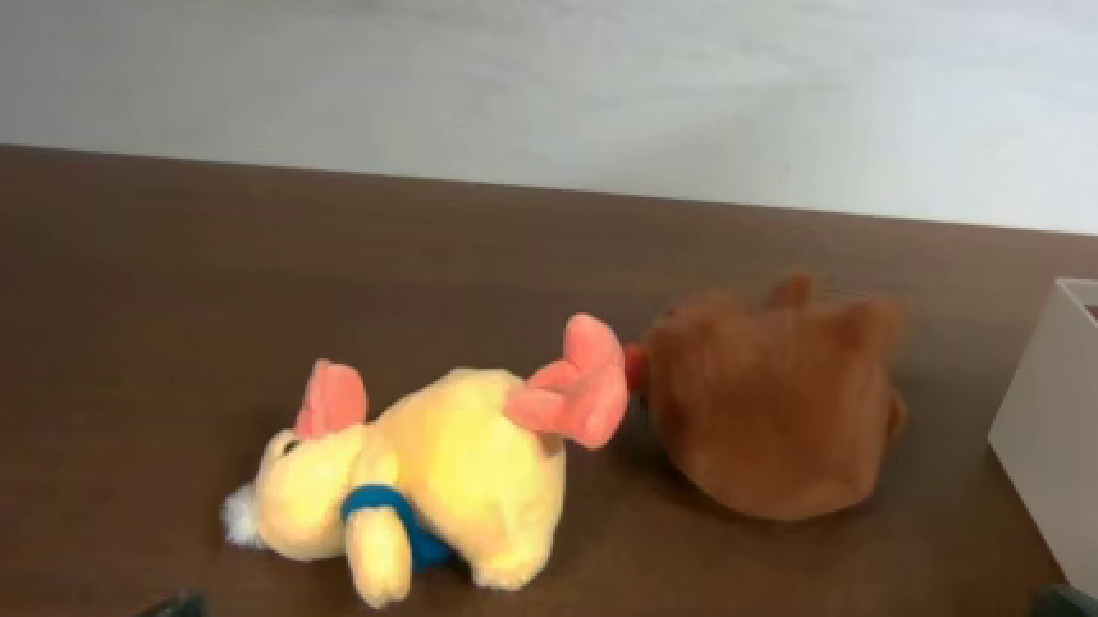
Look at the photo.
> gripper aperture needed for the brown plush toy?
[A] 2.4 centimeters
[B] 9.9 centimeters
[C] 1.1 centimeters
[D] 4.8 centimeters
B
